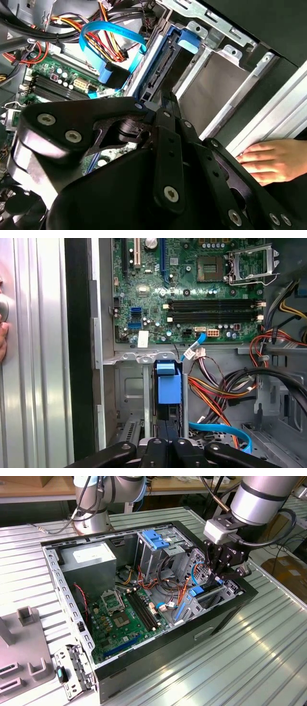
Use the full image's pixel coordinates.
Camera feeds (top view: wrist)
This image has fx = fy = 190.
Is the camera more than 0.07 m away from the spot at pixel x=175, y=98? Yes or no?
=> yes
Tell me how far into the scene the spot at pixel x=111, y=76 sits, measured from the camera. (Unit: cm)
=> 10.9 cm
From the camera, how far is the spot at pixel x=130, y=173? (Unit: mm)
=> 75 mm
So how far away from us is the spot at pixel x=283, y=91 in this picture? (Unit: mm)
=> 346 mm
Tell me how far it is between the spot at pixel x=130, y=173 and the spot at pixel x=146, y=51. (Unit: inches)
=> 6.1 in
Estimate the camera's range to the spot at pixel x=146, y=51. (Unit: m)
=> 0.202 m
